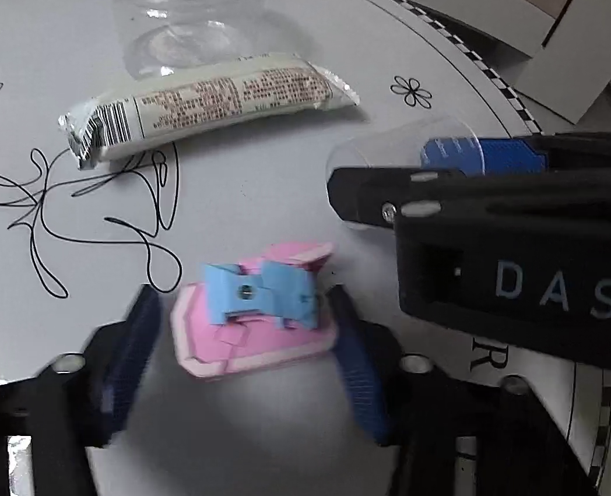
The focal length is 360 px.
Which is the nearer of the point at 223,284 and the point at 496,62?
the point at 223,284

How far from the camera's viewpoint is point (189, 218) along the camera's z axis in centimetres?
13.0

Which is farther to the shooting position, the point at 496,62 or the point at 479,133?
the point at 496,62

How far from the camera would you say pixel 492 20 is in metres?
0.815

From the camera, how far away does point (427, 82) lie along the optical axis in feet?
0.691

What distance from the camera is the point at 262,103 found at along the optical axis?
0.132 metres

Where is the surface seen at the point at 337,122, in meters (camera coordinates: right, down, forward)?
(0.017, -0.062, 0.172)

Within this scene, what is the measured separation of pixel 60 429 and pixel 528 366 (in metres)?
0.172

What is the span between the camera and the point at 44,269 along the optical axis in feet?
0.348

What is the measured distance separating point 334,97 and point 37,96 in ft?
0.514

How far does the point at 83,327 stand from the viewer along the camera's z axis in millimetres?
103

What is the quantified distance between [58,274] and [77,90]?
0.341 feet

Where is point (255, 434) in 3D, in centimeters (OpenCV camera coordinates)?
(-1.4, 6.0, 10.3)

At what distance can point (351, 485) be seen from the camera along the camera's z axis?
0.334 feet

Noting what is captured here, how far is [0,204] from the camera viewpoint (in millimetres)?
110

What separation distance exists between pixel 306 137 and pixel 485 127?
0.127m

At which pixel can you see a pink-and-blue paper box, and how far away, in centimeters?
(255, 321), 10.1 centimeters

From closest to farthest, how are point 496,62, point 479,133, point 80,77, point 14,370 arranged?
point 14,370
point 80,77
point 479,133
point 496,62
